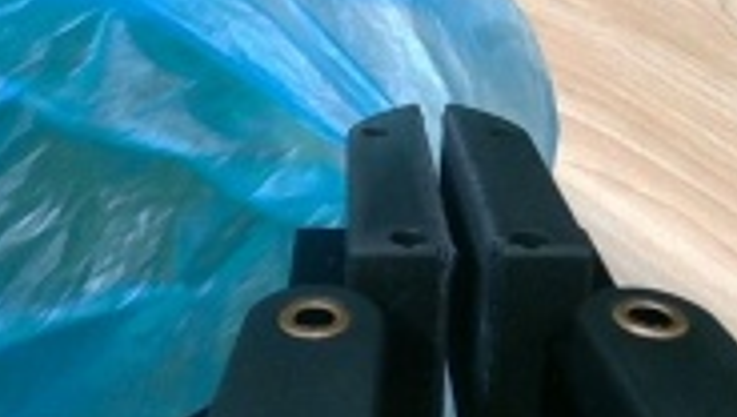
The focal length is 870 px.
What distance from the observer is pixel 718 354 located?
2.70 inches

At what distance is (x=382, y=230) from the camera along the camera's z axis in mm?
82

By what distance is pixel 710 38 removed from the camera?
399 millimetres

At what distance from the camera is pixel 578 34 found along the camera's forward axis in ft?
1.341

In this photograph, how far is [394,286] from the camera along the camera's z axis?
0.258ft

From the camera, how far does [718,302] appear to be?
0.324m

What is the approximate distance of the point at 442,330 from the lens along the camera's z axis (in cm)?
8.0

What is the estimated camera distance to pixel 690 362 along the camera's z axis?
2.65 inches

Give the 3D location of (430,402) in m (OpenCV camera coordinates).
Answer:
(0.005, 0.017, 0.080)

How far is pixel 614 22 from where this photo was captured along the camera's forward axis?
0.411 metres

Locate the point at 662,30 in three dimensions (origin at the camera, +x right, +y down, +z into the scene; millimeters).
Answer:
(137, -84, 405)

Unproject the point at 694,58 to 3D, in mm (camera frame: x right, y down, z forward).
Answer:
(147, -68, 392)
